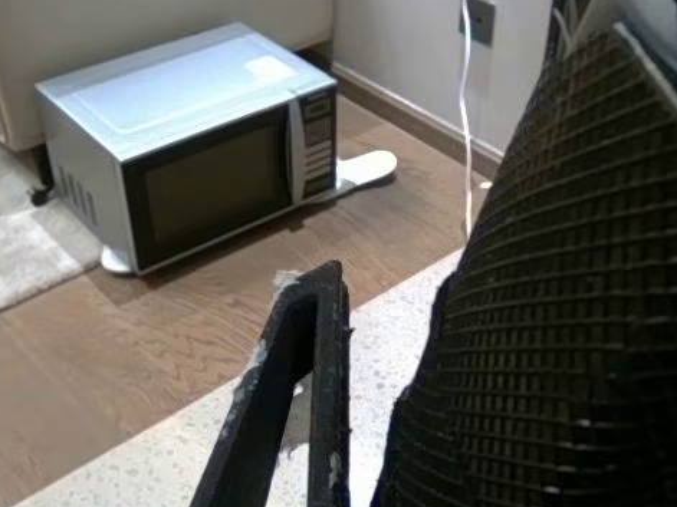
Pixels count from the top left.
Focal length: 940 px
The microwave width, in metres? Tell me briefly.
Around 0.39 metres across.
Figure out the length of the microwave. [metres] Tell me briefly.
Maybe 0.56 metres.
What distance separates the microwave from the camera, in metres? Tell me briefly.
Approximately 1.61 metres.
